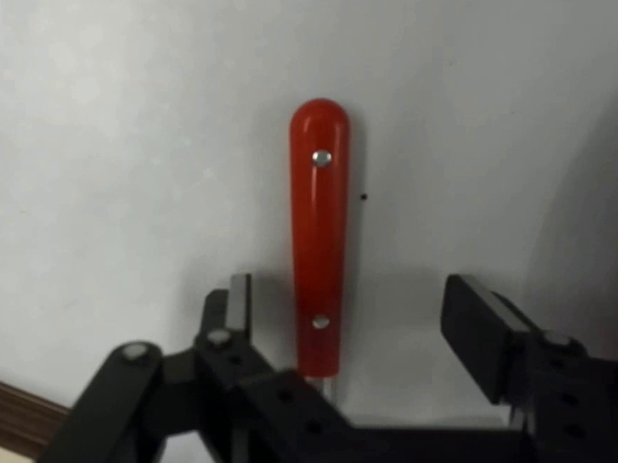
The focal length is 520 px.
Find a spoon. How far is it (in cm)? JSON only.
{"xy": [320, 229], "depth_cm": 15.3}
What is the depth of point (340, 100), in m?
0.155
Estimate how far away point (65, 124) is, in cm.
16.1
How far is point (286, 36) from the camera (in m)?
0.151
